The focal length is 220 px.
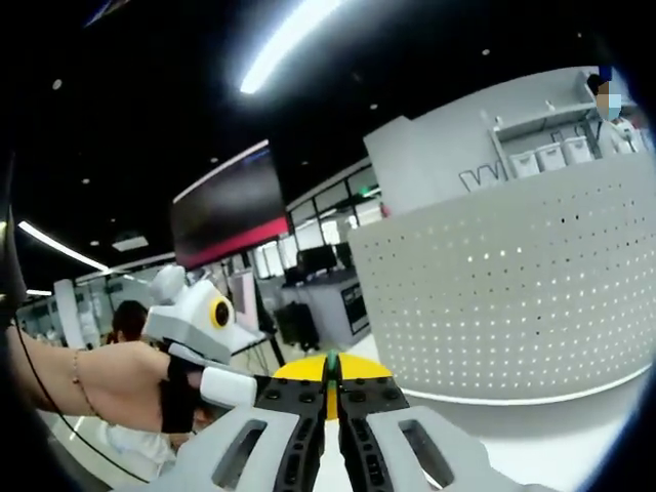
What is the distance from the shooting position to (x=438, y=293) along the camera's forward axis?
0.311 metres

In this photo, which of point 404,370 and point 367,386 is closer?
point 367,386

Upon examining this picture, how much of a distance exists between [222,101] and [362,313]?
2931 mm

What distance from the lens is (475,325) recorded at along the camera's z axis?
0.887 feet

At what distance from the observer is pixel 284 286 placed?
304.8cm

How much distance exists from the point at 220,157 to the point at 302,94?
1.445 metres

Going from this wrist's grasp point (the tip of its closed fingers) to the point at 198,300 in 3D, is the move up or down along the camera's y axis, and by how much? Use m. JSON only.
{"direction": "up", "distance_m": 0.019}

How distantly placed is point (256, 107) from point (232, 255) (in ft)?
6.746

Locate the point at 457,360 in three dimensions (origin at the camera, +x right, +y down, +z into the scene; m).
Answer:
(0.217, 0.184, 0.297)

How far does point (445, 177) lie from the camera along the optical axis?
2393mm

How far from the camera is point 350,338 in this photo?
244.8 centimetres

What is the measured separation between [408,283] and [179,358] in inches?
13.15

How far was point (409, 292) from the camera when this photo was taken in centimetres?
34.9

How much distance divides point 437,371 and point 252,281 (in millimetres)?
648

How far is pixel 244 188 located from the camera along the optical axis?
676 mm

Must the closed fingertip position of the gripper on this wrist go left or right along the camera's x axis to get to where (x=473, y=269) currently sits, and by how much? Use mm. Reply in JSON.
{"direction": "right", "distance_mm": 190}

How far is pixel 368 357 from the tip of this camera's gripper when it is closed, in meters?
0.555

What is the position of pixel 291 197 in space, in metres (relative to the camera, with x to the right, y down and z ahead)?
(-0.969, -1.351, 5.034)

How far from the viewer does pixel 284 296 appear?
299.7 cm

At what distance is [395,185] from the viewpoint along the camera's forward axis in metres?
2.756

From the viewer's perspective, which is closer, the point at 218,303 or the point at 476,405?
the point at 218,303

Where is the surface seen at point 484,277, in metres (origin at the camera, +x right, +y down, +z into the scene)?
(0.216, 0.033, 0.253)

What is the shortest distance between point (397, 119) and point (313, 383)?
3.240 m

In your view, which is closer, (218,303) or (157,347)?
(157,347)

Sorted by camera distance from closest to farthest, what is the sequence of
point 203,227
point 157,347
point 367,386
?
point 367,386
point 157,347
point 203,227

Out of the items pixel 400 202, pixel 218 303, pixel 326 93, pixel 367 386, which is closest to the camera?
pixel 367 386

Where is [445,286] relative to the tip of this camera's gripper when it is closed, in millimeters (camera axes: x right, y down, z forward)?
(163, -5, 173)
